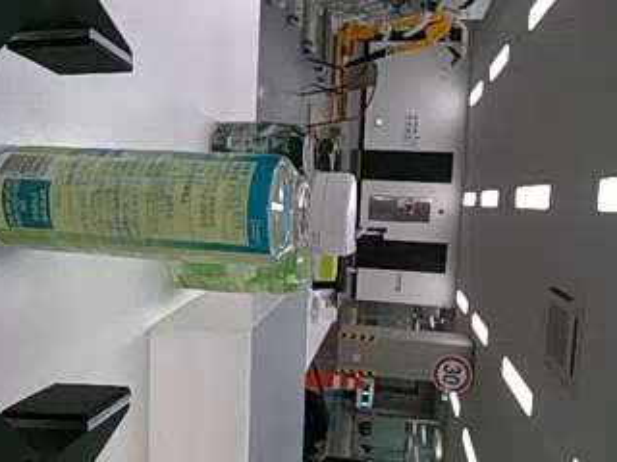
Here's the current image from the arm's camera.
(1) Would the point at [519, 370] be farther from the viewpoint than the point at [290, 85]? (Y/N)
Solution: Y.
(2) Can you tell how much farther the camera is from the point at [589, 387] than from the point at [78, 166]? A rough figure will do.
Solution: About 3.1 m.
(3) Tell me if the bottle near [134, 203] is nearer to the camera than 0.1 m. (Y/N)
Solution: N.
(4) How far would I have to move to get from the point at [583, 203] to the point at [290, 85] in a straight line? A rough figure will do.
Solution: About 3.0 m.
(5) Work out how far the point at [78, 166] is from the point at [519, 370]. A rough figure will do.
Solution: About 6.0 m.
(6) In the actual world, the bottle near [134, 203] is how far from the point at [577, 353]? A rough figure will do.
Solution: About 4.4 m.
